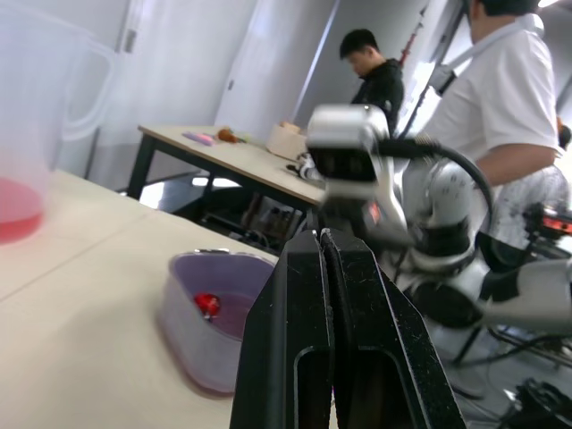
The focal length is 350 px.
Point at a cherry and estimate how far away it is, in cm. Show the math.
Pixel: (206, 304)
Edge pixels: (202, 293), (216, 315)
Size in the image = sqrt((216 - 202)**2 + (315 - 293)**2) = 26 px
True size ~ 3.0 cm
Depth = focal length * true size / size in the image = 350 * 3.0 / 26 = 40.4 cm
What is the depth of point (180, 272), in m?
0.40
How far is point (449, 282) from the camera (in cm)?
33.9
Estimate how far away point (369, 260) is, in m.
0.07
